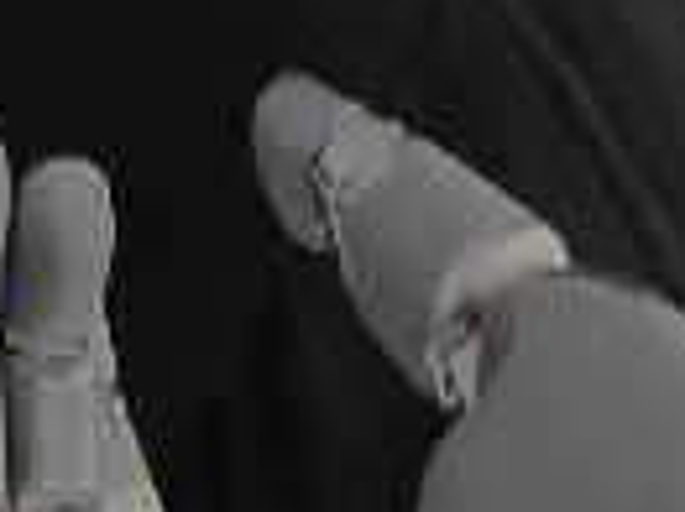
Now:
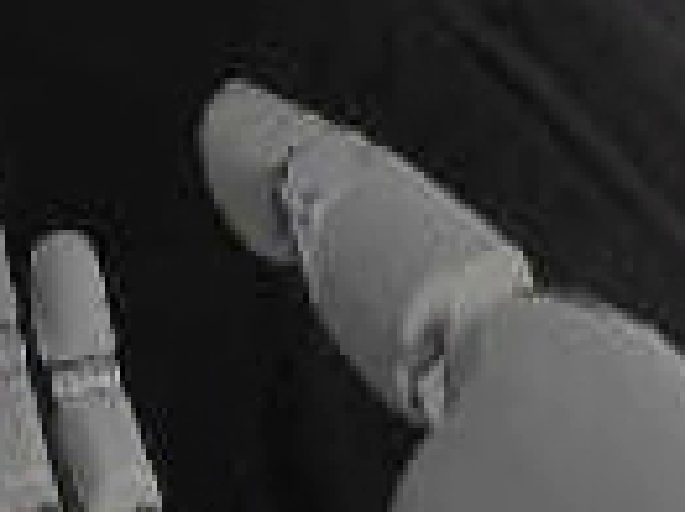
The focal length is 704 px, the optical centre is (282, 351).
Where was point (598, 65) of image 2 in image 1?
[636, 91]
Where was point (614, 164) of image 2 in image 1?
[635, 191]
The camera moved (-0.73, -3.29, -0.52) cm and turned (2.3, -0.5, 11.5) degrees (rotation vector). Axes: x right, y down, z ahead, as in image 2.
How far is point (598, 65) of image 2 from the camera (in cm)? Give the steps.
Same point in image 1: (636, 91)
Lens distortion: too large to triangulate
Depth by eye ~ 111.3 cm
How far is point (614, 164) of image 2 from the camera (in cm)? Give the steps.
Same point in image 1: (635, 191)
Lens distortion: too large to triangulate
Depth by eye ~ 105.4 cm
